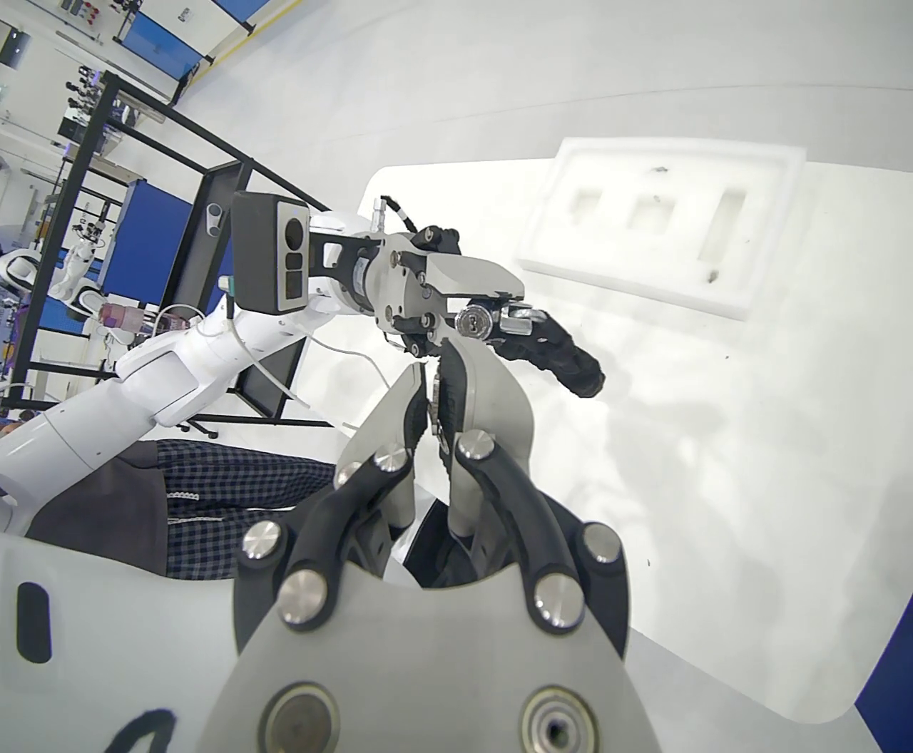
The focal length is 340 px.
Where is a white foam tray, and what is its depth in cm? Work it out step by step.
Pixel: (673, 220)
Endpoints: (547, 181), (779, 236)
Size in pixels = sqrt((779 - 547)^2 + (236 - 181)^2) = 238 px
True size: about 30.4 cm
Distance = focal length * true size / size in pixels = 340 * 30.4 / 238 = 43.4 cm
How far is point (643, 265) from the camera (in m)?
0.427
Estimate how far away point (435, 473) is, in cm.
57.6
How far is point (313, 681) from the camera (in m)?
0.046
